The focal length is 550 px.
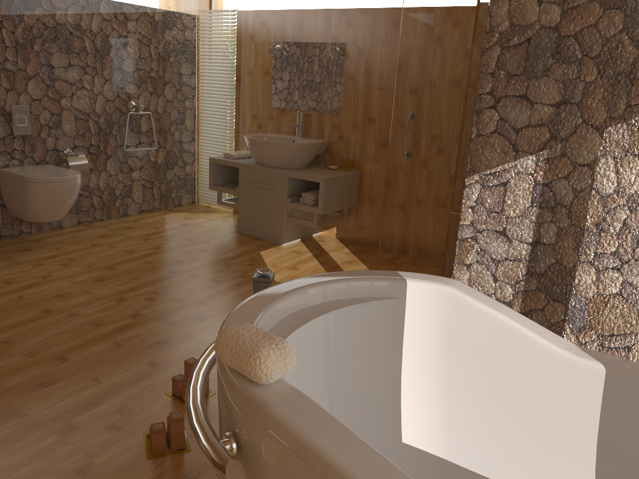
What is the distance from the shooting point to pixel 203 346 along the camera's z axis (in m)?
2.58

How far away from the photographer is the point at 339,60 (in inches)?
165

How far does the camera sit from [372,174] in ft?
13.9

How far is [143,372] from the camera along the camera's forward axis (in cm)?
233

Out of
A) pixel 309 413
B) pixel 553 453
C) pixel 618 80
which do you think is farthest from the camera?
pixel 618 80

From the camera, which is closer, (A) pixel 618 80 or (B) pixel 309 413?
(B) pixel 309 413

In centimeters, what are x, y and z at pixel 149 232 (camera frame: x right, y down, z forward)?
(-133, -6, 434)

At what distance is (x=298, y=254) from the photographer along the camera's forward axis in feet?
13.3

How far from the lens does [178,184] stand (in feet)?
16.8

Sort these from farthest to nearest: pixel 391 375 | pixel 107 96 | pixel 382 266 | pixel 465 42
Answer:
1. pixel 107 96
2. pixel 382 266
3. pixel 465 42
4. pixel 391 375

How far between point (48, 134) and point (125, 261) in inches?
47.0

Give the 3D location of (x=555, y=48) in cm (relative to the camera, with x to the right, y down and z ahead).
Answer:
(94, -77, 222)

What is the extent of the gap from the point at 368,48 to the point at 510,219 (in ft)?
6.95

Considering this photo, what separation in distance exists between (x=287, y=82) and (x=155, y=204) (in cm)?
161

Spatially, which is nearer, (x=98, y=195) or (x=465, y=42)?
(x=465, y=42)

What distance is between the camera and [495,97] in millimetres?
2389

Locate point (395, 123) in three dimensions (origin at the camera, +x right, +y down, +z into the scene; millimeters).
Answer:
(440, -675, 3209)

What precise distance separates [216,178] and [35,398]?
8.87ft

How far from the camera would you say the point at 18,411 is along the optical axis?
2.02m

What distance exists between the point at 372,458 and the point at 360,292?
71cm

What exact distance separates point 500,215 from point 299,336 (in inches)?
54.0

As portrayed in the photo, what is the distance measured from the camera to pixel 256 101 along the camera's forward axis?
4.74m

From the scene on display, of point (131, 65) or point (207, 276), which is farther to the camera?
point (131, 65)
